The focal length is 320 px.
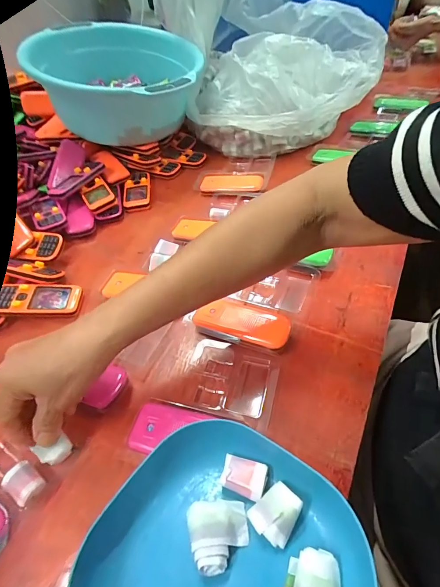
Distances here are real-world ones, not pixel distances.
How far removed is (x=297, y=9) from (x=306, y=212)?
517mm

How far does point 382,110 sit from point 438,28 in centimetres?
39.6

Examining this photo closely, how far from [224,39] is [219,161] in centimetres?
40.3

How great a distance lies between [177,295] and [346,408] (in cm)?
19.1

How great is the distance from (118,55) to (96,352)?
0.643 m

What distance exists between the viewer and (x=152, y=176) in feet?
1.904

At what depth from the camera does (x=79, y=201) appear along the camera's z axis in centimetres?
51.9

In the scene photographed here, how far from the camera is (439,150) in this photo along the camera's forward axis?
19.2 cm

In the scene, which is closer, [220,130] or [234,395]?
[234,395]

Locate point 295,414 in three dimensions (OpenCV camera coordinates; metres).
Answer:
(0.071, 0.114, 0.304)

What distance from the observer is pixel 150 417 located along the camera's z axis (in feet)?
0.958

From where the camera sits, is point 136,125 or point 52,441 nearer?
point 52,441

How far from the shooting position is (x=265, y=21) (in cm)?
57.9

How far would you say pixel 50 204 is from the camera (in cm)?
50.8

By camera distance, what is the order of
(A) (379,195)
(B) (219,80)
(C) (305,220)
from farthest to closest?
1. (B) (219,80)
2. (C) (305,220)
3. (A) (379,195)

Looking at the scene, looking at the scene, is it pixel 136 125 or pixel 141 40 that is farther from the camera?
pixel 141 40

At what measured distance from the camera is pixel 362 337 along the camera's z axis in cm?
34.7

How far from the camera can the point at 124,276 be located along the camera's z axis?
16.36 inches

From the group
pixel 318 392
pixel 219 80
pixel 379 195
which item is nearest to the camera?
pixel 379 195

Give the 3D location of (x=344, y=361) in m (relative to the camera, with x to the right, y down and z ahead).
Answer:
(0.128, 0.070, 0.332)

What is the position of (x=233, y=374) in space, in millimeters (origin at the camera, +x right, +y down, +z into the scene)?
(14, 82, 329)

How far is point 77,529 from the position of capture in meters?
0.255

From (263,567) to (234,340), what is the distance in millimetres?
189
